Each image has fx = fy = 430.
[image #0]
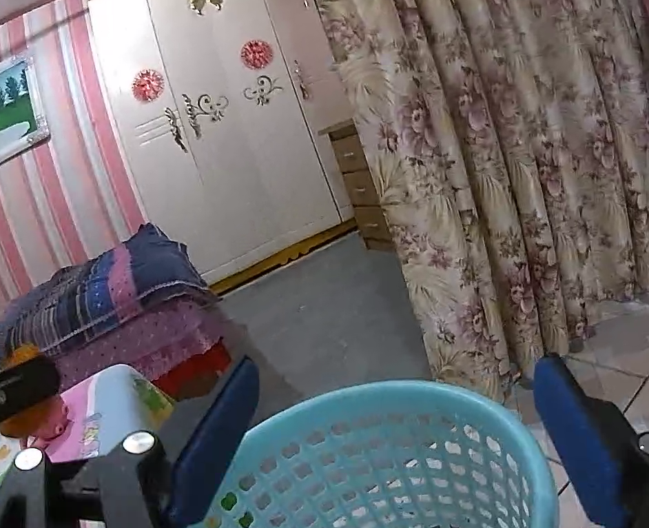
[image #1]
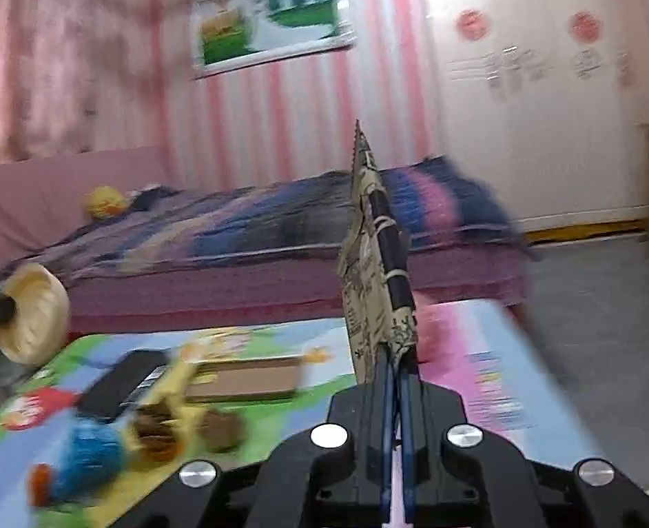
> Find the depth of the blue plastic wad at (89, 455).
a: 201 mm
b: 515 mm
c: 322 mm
c
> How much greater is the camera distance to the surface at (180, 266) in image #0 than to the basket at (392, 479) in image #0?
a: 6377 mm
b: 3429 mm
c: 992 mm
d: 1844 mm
c
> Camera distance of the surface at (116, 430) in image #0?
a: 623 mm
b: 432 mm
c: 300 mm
b
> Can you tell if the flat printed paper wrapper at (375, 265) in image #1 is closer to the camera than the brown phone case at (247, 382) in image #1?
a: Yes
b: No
a
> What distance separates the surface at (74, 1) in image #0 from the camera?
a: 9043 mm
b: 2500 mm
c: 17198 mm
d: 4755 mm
b
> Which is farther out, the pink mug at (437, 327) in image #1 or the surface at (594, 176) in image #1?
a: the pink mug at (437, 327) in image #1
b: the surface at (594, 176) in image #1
b
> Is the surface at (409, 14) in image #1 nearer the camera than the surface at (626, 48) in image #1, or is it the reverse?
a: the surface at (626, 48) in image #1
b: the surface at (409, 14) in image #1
a
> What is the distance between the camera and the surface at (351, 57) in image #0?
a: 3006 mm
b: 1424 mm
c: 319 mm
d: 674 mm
d
